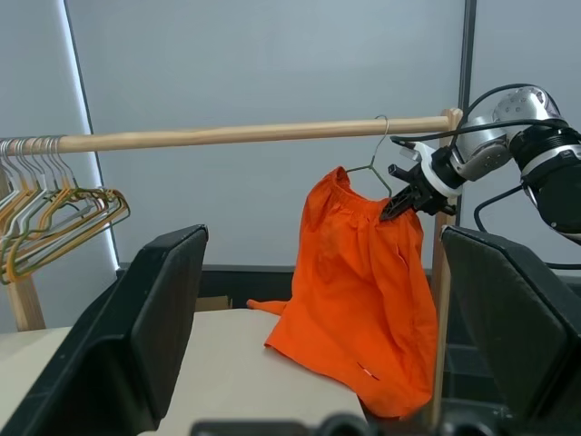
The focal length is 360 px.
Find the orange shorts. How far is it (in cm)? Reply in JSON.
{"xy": [362, 290], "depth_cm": 58.2}
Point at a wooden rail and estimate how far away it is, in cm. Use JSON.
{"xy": [236, 134], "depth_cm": 59.3}
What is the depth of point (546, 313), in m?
0.064
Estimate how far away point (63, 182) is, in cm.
58.5
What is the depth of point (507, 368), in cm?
7.4
